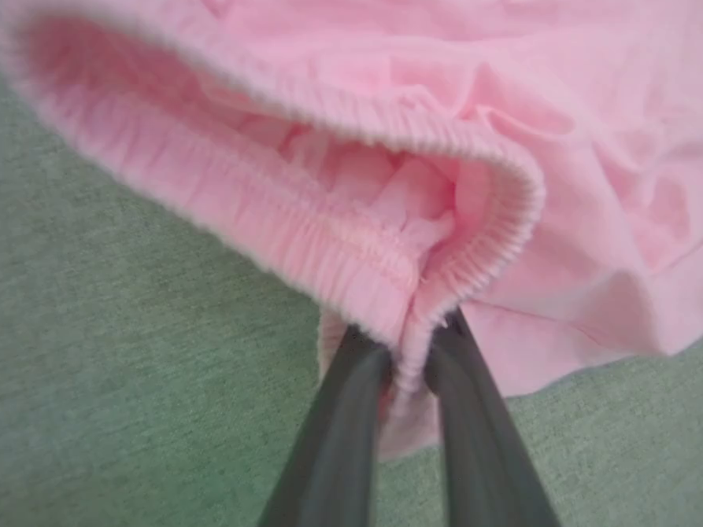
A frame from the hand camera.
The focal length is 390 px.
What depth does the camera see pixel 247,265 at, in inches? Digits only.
4.6

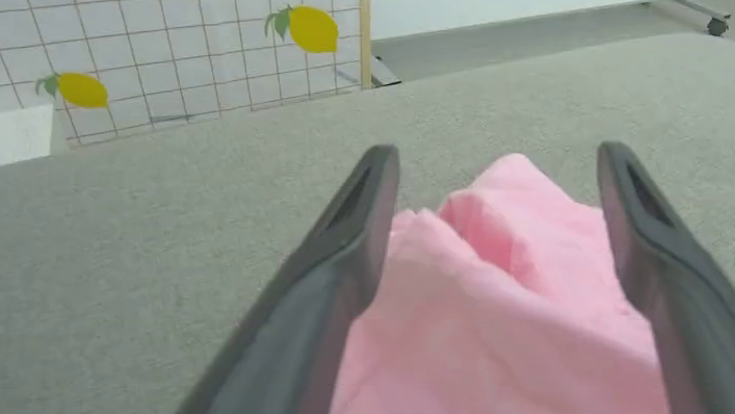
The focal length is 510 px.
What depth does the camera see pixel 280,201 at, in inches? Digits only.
11.5

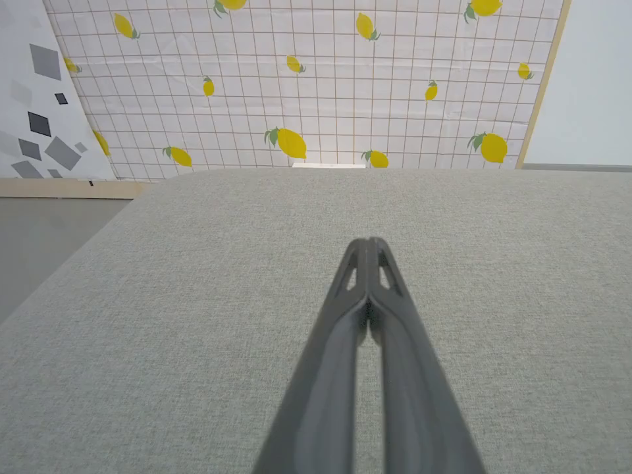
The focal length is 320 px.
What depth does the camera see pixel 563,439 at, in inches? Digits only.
6.3

